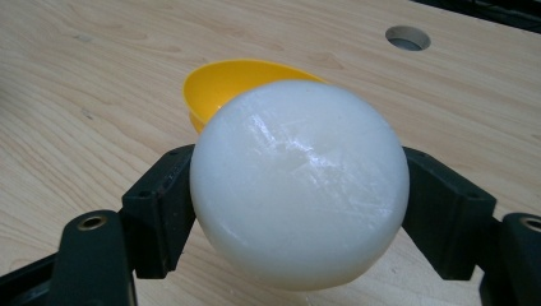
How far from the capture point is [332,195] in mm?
70

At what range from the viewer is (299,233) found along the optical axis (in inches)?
2.66

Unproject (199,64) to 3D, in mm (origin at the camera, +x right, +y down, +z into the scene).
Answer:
(-73, -92, 288)

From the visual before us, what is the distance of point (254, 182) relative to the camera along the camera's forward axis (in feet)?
0.23

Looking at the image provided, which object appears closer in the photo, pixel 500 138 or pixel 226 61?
pixel 226 61

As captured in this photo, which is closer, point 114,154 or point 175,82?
point 114,154

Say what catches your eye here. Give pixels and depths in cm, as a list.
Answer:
- white ball (300,185): 7.1 cm

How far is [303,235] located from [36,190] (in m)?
0.23

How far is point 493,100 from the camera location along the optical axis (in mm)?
260

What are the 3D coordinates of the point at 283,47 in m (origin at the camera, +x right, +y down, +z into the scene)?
(0.015, -0.115, 0.304)

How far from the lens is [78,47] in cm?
30.5

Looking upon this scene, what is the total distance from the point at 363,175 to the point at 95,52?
0.33 meters

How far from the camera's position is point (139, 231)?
0.07 metres

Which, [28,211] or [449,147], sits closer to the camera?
[28,211]

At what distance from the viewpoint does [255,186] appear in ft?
0.23

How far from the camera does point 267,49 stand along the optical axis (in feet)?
0.99

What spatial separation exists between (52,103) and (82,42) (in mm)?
96

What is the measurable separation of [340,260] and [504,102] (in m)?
0.29
